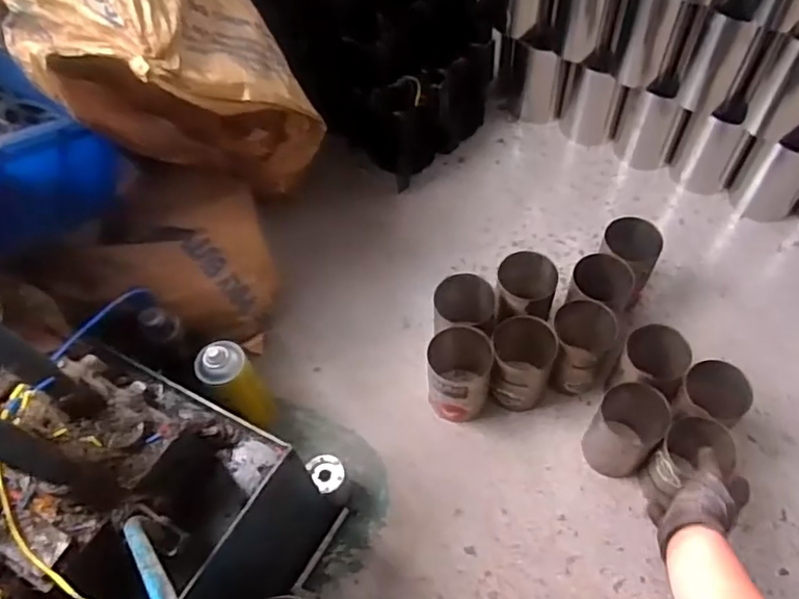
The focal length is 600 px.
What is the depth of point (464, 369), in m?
0.840
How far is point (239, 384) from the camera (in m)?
0.802
